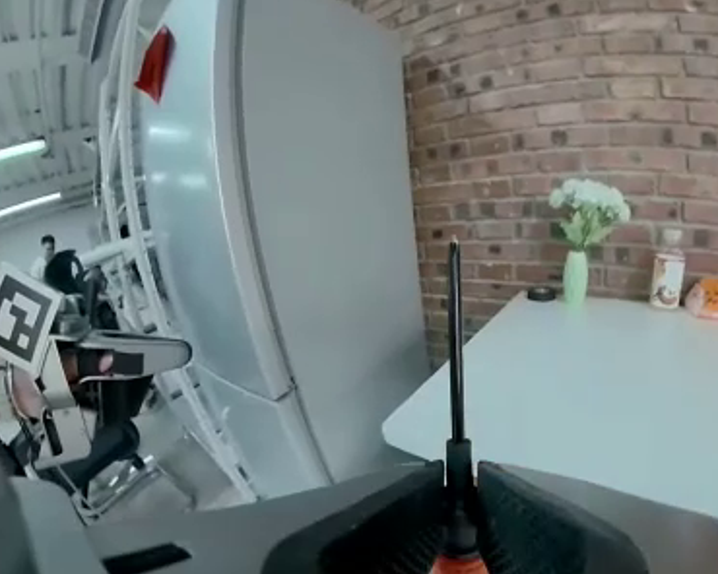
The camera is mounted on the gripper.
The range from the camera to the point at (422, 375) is 93.9 centimeters.
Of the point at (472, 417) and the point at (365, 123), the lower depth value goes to the point at (472, 417).
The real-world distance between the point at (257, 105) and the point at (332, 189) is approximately 21.5 centimeters.
